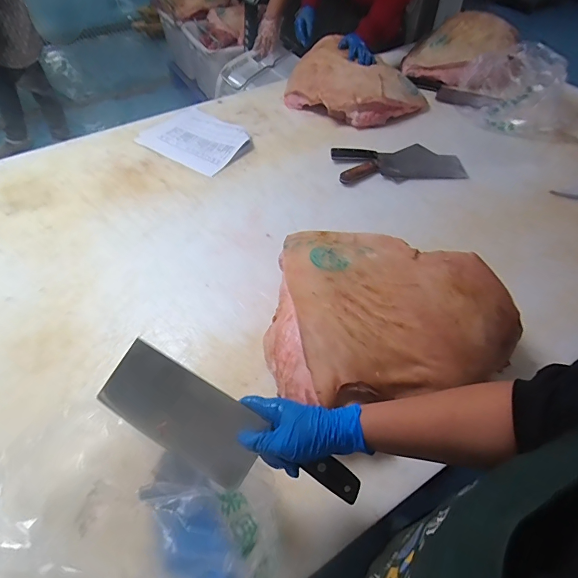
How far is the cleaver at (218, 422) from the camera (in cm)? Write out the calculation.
Opposite edges: (118, 362), (351, 504)
Physical span: about 30.5 cm
Span in pixels = sqrt((351 - 118)^2 + (504 - 362)^2) = 273 px
Focal length: about 400 px
Depth = focal length * physical span / span in pixels = 400 * 30.5 / 273 = 44.7 cm
